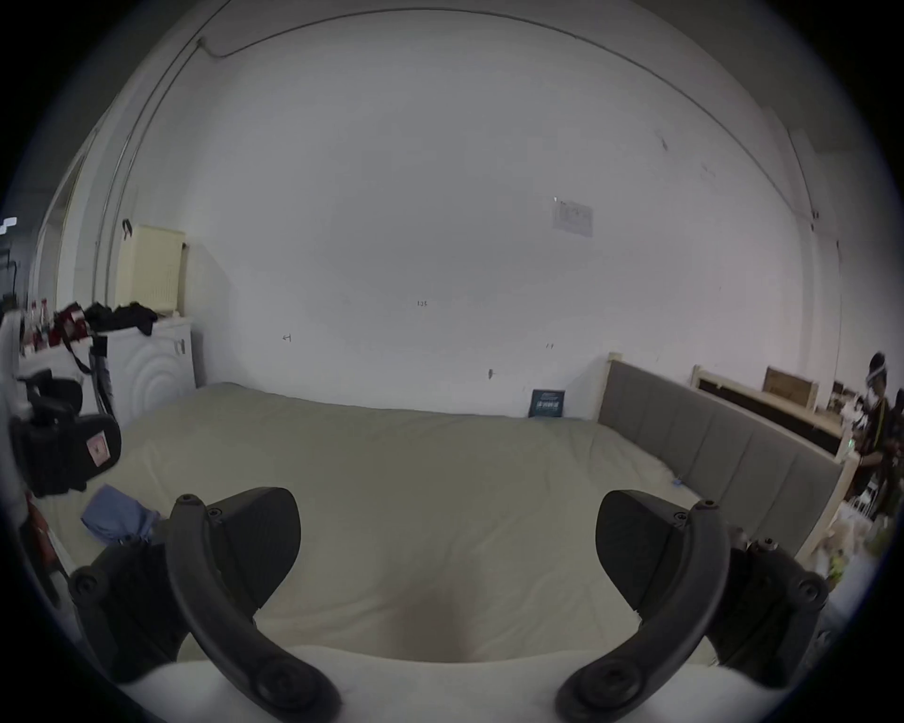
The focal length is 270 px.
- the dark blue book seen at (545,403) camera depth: 124.3 cm
